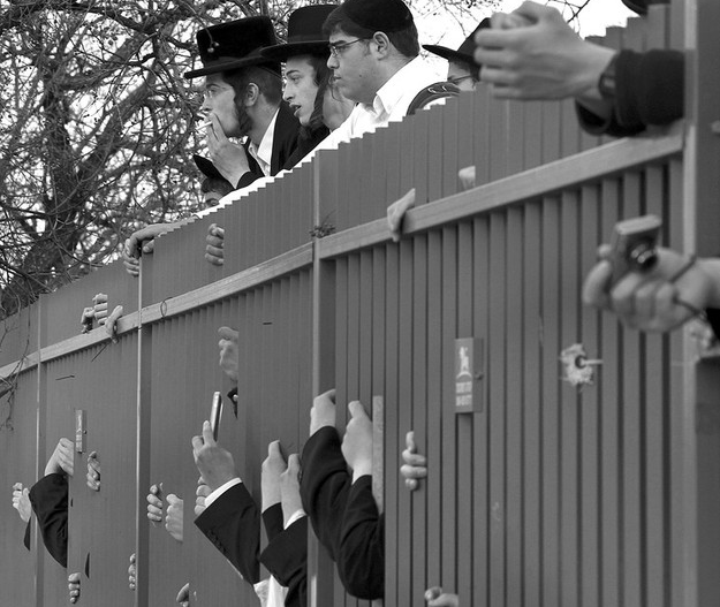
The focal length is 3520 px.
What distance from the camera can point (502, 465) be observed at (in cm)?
794

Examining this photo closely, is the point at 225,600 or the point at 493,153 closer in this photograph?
the point at 493,153

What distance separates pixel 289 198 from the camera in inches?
453

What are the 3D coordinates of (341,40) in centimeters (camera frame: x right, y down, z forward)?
(-7, -93, 1247)

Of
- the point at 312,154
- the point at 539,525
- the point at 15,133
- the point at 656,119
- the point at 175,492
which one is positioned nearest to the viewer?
the point at 656,119

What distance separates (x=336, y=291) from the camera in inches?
417

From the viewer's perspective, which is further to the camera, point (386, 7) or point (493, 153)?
point (386, 7)

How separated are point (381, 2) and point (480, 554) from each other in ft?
15.2

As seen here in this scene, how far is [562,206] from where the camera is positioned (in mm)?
7327

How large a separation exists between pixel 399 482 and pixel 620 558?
8.43 ft

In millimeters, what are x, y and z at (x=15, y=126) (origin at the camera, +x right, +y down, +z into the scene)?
(-2563, -1320, 26178)

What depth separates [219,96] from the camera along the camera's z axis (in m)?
15.4

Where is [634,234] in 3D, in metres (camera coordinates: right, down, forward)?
(0.37, -0.09, 4.77)

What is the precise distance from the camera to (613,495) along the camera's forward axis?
680cm

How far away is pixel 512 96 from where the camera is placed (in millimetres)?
5879

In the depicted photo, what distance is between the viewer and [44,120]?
26.6 metres

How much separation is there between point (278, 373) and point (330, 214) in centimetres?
112

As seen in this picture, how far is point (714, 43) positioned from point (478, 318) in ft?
7.22

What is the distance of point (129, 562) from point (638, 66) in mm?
9718

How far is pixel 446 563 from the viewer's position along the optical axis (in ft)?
28.3

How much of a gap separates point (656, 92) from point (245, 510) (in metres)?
5.78

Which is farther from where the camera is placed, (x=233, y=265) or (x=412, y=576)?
(x=233, y=265)

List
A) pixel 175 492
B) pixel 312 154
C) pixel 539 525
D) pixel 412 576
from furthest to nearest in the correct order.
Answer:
1. pixel 175 492
2. pixel 312 154
3. pixel 412 576
4. pixel 539 525
